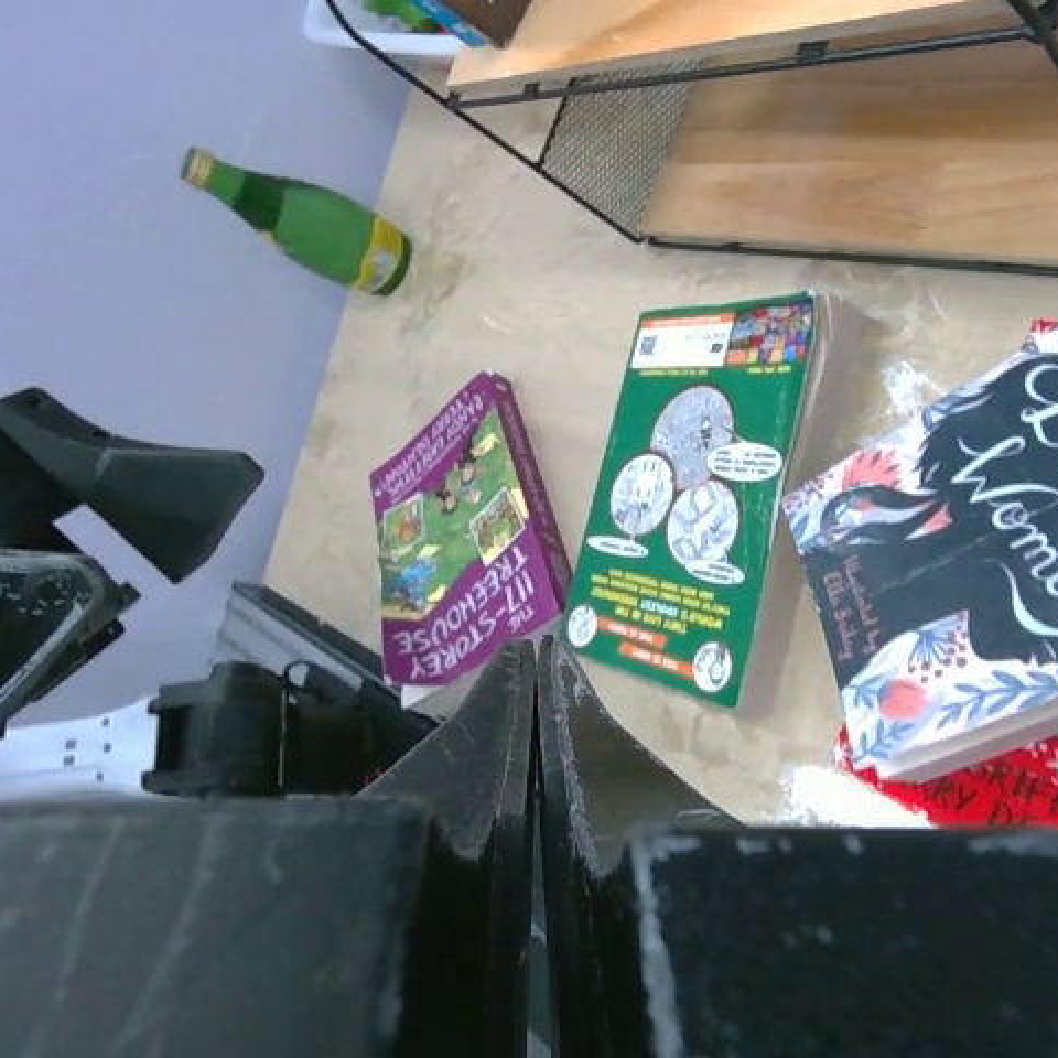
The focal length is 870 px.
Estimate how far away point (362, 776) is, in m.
0.594
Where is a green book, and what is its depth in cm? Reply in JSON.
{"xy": [675, 571], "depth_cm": 43.5}
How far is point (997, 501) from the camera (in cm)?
31.1
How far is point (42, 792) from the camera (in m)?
0.515
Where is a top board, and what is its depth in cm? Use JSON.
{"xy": [567, 38], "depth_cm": 35.5}
